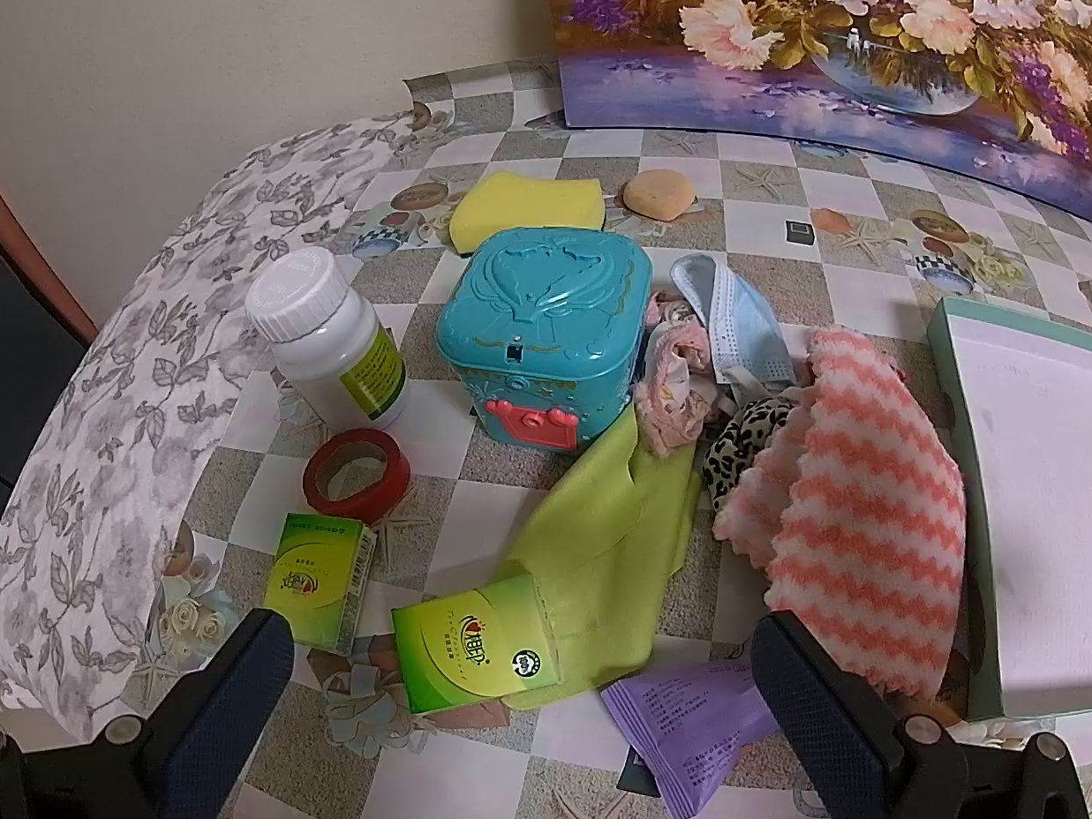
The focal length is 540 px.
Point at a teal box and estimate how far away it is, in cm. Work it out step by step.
Location: (543, 320)
Edge pixels: (439, 319), (638, 350)
Span in pixels = sqrt((638 - 439)^2 + (350 - 319)^2) = 201 px
Actual span: about 8.0 cm
Distance = focal length * actual span / span in pixels = 540 * 8.0 / 201 = 21.5 cm
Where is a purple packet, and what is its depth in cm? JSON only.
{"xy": [685, 718], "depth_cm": 17.3}
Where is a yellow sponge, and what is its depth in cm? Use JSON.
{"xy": [508, 200], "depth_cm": 34.1}
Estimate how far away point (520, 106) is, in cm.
46.5
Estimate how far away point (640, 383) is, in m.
0.228
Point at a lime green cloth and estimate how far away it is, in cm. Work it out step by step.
Location: (601, 547)
Edge pixels: (518, 537), (664, 590)
Span in pixels = sqrt((664 - 518)^2 + (590 - 537)^2) = 155 px
Actual span: about 6.8 cm
Distance = focal length * actual span / span in pixels = 540 * 6.8 / 155 = 23.7 cm
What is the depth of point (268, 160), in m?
0.569
